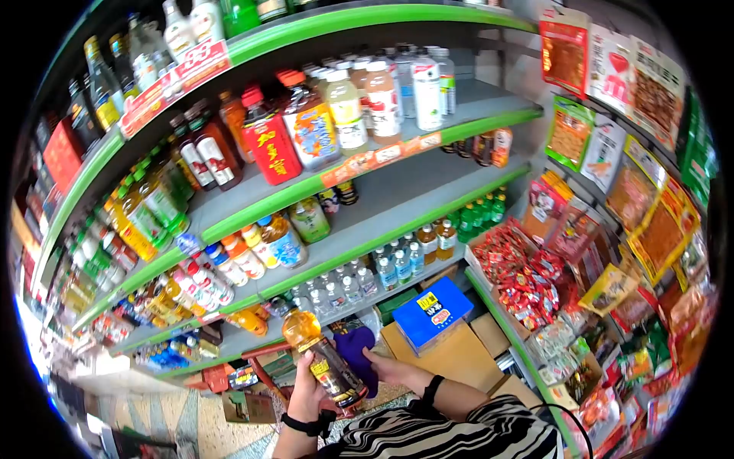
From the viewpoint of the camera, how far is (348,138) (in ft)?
1.548

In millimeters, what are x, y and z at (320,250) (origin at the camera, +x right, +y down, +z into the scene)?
(-144, 66, 726)

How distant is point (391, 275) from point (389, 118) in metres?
0.614

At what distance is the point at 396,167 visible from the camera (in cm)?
82.2

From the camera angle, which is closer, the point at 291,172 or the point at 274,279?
the point at 291,172

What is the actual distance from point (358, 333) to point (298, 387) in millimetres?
178

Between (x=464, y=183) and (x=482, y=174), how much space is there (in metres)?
0.100

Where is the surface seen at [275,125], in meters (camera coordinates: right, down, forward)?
(-0.176, -0.202, 0.402)

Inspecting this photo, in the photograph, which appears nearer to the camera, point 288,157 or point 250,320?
point 288,157

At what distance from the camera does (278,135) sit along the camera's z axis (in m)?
0.417

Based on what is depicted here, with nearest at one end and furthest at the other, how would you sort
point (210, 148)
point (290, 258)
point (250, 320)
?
point (210, 148) < point (290, 258) < point (250, 320)

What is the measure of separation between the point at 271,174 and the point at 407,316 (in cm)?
72.2

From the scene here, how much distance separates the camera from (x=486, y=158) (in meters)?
0.804

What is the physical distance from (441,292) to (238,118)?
0.923m

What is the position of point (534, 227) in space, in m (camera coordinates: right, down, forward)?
(0.650, -0.007, 0.741)

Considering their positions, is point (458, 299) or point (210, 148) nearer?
point (210, 148)

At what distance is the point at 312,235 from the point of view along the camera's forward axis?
70.7 cm

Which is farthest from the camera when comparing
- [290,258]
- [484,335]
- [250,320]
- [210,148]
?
[484,335]

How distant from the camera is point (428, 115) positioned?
0.509 metres

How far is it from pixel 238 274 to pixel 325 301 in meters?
0.361

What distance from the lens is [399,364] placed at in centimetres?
44.8

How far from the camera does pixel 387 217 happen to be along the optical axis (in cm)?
77.9

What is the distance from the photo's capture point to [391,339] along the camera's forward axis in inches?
42.31
